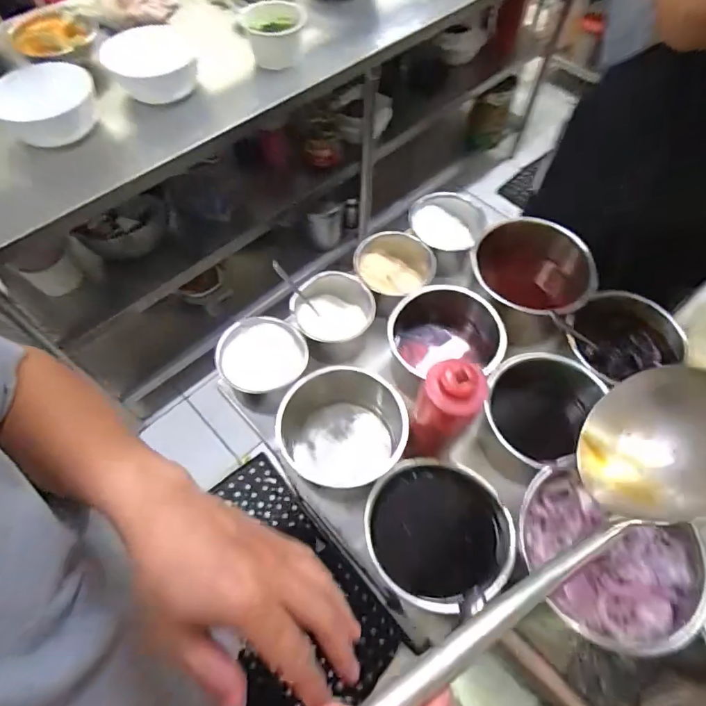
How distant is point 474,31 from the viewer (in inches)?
50.50

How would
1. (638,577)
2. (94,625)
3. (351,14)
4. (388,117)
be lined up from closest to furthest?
(94,625)
(638,577)
(351,14)
(388,117)

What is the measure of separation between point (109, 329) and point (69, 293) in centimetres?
21.4

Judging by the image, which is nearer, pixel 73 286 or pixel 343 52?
pixel 343 52

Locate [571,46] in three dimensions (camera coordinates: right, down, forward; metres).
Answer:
(0.849, -1.188, 1.765)

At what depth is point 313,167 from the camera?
1.167 metres

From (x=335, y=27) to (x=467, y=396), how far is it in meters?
0.965

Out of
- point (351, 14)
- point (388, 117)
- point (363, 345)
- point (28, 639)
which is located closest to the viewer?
point (28, 639)

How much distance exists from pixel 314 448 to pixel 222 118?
2.198ft

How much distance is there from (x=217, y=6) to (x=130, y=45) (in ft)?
0.645

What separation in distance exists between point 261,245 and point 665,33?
46.46 inches

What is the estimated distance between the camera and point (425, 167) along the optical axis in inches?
65.32

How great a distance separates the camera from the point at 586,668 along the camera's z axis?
1.668 ft

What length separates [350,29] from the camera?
3.364ft

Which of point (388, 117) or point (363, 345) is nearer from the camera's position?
point (363, 345)

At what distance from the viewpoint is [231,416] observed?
4.539 ft

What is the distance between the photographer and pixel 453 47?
1.323 m

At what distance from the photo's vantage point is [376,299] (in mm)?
659

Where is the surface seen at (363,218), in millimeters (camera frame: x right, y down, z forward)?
(34, -422, 1427)

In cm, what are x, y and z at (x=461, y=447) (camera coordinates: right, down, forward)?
(15.3, 13.4, 64.2)

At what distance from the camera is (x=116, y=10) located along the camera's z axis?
902mm

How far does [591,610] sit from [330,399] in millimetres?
361

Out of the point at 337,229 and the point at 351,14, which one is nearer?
the point at 351,14
